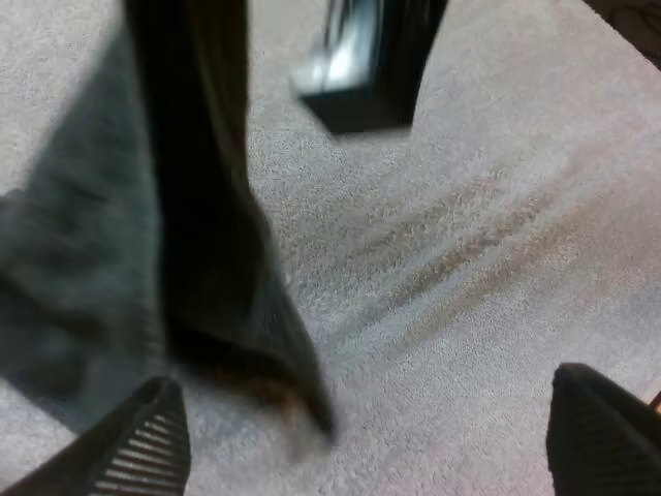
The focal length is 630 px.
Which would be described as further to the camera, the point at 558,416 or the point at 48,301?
the point at 48,301

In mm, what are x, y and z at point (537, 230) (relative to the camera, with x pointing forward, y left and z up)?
(475, -145, 21)

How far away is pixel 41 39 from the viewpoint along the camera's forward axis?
44.9 cm

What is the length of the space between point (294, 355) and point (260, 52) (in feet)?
0.823

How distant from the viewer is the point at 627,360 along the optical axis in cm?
44.0

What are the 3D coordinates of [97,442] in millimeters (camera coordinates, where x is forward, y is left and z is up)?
(77, 30, -22)

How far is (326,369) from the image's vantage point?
15.12 inches

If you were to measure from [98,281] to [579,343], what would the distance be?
0.314 m

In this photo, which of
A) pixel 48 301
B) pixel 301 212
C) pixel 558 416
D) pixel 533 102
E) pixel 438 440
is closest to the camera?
pixel 558 416

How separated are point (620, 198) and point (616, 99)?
0.365 feet

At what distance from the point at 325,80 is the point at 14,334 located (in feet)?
0.856

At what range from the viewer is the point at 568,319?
444 millimetres

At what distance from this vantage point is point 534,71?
0.559m

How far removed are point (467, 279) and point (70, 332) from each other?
255 millimetres

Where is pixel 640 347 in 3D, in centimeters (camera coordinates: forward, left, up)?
(44.9, -21.0, -6.2)

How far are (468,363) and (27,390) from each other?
0.257 m

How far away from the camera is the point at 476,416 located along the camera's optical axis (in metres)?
0.394

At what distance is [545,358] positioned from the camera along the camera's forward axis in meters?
0.425

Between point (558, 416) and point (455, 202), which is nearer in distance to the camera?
point (558, 416)

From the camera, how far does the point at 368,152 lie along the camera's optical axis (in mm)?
473

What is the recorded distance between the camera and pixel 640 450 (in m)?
0.078

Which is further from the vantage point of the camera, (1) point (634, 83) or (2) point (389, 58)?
(1) point (634, 83)

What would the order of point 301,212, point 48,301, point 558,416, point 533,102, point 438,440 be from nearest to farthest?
1. point 558,416
2. point 48,301
3. point 438,440
4. point 301,212
5. point 533,102
